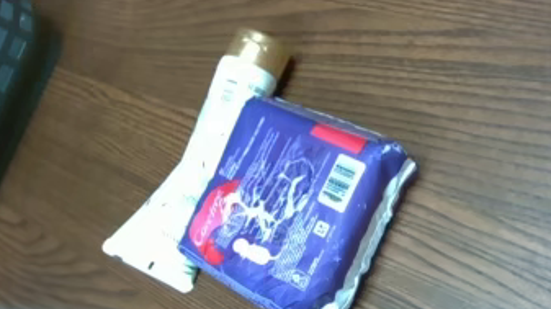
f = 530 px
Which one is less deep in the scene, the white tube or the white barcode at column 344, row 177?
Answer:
the white barcode
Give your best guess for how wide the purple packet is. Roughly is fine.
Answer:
121 millimeters
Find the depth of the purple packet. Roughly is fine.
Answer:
338 millimeters
